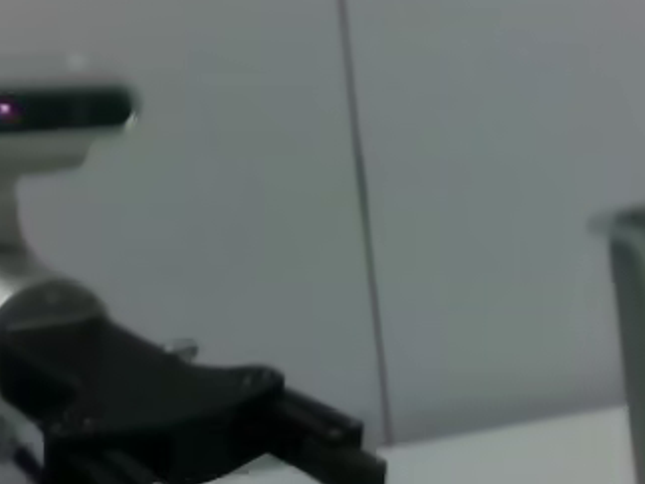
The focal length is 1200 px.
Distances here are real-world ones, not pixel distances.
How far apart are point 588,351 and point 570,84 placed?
0.634 ft

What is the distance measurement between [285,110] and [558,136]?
0.639 feet

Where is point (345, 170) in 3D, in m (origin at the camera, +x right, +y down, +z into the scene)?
(0.016, -0.049, 0.817)

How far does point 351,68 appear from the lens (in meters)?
0.805

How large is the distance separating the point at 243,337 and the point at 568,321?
0.236 metres

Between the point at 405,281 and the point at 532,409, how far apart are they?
0.137 meters

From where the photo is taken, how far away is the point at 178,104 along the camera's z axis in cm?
78.5

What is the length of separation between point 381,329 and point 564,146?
7.15 inches

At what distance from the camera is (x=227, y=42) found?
2.574 ft

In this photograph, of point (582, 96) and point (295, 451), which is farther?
point (582, 96)

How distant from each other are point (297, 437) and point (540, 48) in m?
0.465

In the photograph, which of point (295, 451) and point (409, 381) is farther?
point (409, 381)

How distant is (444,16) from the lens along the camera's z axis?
812mm

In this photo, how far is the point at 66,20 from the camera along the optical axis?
761 millimetres

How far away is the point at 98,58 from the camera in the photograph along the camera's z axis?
2.515 ft

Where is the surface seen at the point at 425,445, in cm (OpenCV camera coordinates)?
(6.9, 13.8, 81.5)

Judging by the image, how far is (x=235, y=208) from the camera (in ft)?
2.642

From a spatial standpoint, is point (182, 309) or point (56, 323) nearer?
point (56, 323)

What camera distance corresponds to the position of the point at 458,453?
788 mm

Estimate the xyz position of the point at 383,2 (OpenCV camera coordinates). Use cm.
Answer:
(4.0, -15.9, 80.2)

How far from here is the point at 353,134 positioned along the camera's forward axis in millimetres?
815
